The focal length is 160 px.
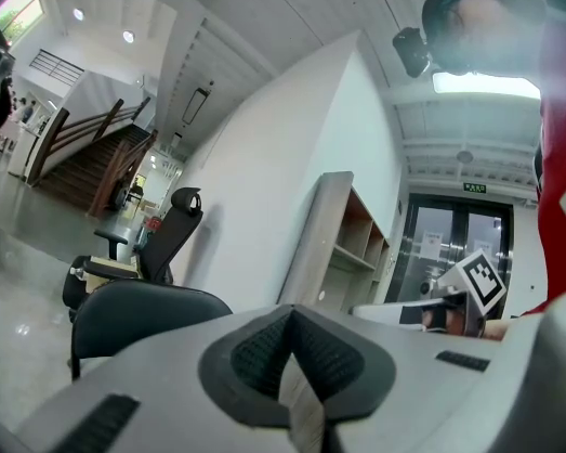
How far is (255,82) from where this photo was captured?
5.824ft

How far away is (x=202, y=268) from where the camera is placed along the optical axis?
87.8 centimetres

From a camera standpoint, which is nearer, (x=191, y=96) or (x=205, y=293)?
(x=205, y=293)

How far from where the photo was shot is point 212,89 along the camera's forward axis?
2008mm

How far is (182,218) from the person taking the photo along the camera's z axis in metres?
0.887

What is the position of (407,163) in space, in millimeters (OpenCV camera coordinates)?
(1970, -1012, 2102)

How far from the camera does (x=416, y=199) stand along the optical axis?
240.3cm

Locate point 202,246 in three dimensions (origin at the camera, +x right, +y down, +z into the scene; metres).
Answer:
(-0.511, 0.128, 0.981)

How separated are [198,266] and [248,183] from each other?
58.5 centimetres

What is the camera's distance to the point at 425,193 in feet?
7.454

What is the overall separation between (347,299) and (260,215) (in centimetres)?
76.1

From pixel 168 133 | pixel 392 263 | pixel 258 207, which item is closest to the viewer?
pixel 258 207

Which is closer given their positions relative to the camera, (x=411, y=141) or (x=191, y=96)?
(x=411, y=141)

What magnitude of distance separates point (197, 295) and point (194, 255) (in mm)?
752

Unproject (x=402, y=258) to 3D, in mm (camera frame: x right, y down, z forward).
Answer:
(1984, 538, 2324)

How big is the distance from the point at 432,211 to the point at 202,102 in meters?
4.099

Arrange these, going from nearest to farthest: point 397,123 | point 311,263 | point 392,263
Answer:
point 311,263, point 397,123, point 392,263

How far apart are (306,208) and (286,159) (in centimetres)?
24.8

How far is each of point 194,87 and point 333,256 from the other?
3.209 m

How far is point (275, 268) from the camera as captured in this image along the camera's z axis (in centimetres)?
51.8

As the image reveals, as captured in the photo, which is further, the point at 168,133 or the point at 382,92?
the point at 168,133

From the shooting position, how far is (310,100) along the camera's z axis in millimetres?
729

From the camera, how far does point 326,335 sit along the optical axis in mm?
72
